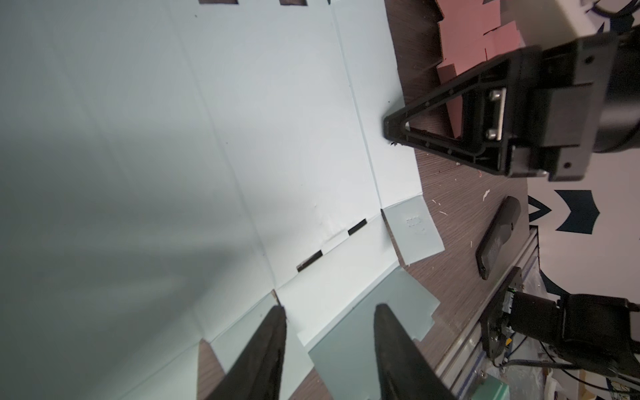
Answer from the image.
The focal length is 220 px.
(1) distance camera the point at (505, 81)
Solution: 0.131 meters.
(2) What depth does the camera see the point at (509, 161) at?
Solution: 0.141 meters.
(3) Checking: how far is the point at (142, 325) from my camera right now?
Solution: 0.095 meters.
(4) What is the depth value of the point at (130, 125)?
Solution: 0.092 meters.
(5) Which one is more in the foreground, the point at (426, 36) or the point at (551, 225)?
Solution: The point at (426, 36).
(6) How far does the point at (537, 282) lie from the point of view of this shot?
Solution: 0.553 meters.
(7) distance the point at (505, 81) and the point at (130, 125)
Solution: 0.193 meters.
